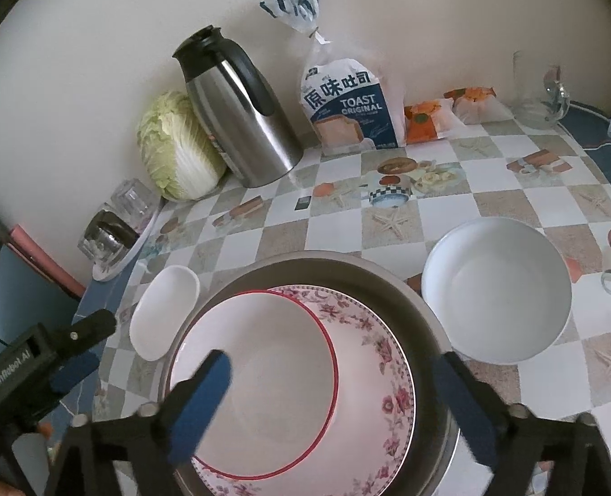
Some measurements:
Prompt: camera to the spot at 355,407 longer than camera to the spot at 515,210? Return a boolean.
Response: False

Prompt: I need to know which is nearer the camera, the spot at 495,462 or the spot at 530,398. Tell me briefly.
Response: The spot at 495,462.

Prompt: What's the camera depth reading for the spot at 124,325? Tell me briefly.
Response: Roughly 0.394 m.

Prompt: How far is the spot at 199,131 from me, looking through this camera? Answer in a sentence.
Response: It's about 0.431 m away.

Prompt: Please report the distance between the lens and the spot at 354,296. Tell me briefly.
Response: Estimated at 0.197 m.

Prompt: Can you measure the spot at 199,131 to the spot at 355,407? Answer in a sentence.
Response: They're about 0.467 m apart.

